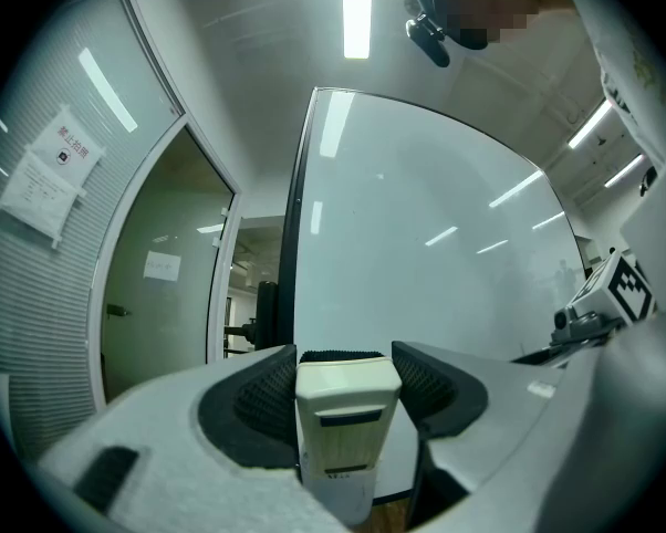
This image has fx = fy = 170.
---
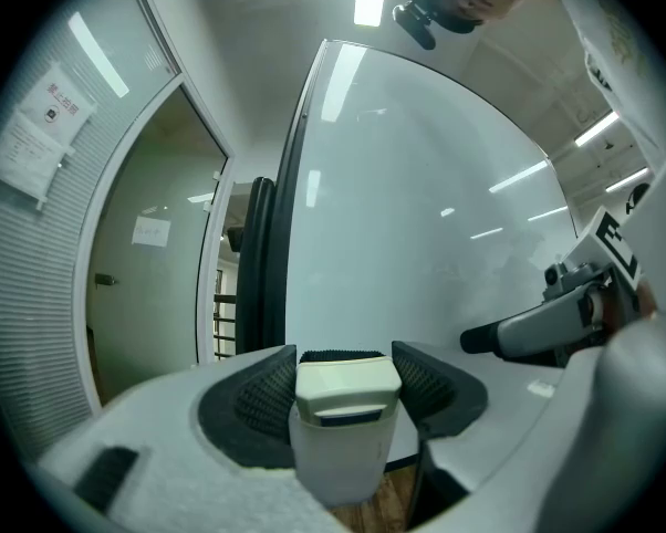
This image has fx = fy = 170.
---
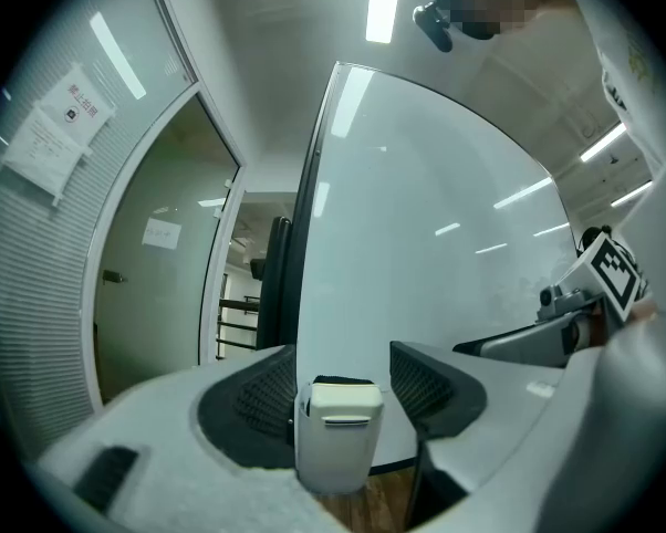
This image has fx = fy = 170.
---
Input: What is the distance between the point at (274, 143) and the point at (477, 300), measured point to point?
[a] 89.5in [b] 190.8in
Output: a
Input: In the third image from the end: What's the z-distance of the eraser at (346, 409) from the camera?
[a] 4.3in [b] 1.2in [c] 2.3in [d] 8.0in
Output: c
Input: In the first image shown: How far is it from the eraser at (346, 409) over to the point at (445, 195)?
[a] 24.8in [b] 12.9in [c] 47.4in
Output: b
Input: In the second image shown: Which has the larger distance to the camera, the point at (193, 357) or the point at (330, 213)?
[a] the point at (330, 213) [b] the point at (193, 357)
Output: b
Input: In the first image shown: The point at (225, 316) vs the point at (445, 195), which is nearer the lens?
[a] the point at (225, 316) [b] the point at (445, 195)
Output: b
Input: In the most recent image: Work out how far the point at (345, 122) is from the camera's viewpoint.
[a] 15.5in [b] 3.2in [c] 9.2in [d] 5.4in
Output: c
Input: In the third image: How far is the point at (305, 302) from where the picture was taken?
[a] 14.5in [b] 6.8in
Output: b
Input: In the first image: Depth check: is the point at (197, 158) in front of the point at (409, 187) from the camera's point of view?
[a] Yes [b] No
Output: b
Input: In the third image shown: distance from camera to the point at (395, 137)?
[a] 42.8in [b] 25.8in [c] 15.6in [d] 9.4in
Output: d
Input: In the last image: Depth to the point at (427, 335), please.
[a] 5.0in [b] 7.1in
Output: b
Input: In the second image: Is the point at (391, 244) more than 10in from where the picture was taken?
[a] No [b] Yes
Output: a
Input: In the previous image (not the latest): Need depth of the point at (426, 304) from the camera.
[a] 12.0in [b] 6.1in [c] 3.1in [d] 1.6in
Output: b
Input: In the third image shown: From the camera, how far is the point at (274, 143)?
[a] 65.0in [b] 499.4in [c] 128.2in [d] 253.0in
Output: a
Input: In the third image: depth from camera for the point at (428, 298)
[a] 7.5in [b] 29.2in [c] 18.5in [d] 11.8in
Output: a
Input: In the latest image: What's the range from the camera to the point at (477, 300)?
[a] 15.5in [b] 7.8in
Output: b
